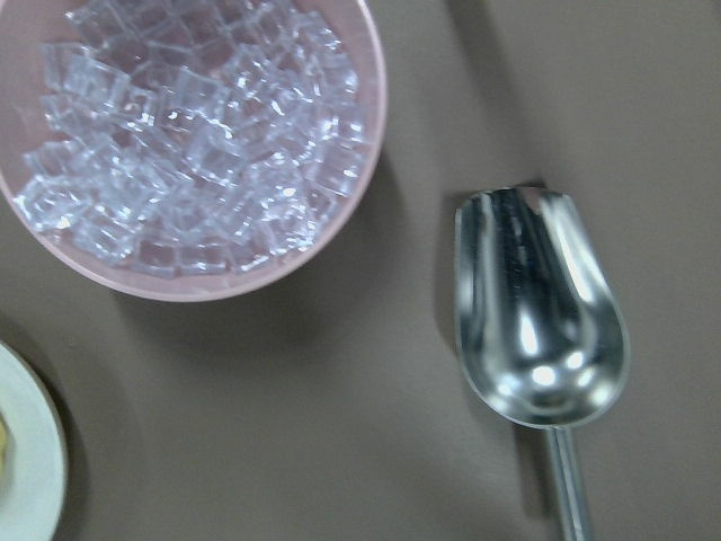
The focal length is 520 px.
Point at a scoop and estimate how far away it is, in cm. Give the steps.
Location: (542, 338)
Opposite edges: (474, 390), (624, 330)
Span in the image = √((624 - 474)² + (390 - 330)²) = 162 px
Actual span ≈ 9.7 cm
Depth = focal length · actual span / span in the image = 520 · 9.7 / 162 = 31.1 cm
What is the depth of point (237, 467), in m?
0.354
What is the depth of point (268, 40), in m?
0.299
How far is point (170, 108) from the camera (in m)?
0.302
